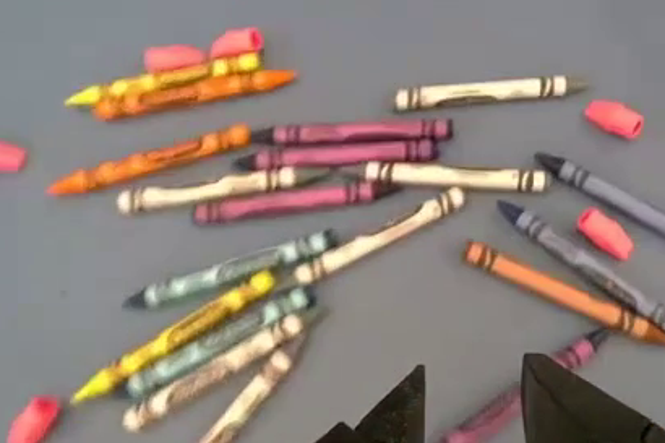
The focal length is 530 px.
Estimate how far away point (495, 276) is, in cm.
22.1
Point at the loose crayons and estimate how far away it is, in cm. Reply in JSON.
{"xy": [313, 202], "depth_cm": 22.6}
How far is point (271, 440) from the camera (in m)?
0.206
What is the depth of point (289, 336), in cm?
21.3
